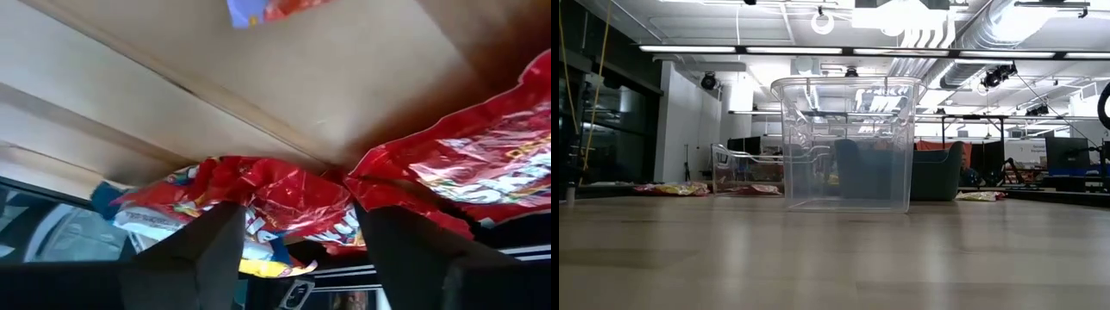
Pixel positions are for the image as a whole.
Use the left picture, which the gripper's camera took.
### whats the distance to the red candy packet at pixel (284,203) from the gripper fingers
Around 1.2 cm to the red candy packet at pixel (284,203).

